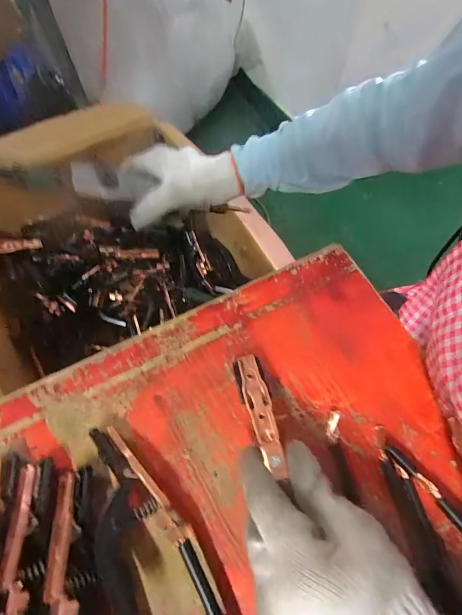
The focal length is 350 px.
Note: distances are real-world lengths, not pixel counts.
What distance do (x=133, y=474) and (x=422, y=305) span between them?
27.2 centimetres

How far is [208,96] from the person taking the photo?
1.42 metres

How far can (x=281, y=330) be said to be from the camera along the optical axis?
315 millimetres

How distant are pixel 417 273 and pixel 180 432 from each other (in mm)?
1058

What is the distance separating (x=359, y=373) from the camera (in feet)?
0.98

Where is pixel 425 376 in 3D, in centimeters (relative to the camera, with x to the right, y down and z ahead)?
(17.0, 6.0, 29.7)

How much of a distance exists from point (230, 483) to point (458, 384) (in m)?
0.17

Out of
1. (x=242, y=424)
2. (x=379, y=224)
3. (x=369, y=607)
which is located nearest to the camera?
(x=369, y=607)

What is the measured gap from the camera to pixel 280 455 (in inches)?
8.69

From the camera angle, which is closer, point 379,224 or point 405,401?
point 405,401

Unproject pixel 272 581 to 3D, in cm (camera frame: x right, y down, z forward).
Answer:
(2.0, 13.4, 16.6)

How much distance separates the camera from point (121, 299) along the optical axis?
0.62 metres

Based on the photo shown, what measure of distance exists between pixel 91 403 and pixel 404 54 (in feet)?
4.50

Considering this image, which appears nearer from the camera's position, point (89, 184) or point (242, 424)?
point (242, 424)

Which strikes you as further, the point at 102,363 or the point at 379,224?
the point at 379,224

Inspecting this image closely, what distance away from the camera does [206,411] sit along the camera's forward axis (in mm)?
284

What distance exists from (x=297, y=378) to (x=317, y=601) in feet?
0.52

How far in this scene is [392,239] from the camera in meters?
1.04

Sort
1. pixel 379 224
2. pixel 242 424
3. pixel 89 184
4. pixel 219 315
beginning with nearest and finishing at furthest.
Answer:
1. pixel 242 424
2. pixel 219 315
3. pixel 89 184
4. pixel 379 224

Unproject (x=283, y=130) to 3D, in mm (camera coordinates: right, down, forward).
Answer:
(56, -186, 365)

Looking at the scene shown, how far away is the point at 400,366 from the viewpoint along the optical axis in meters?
0.30

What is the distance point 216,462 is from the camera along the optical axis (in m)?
0.27

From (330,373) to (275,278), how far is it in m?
0.10
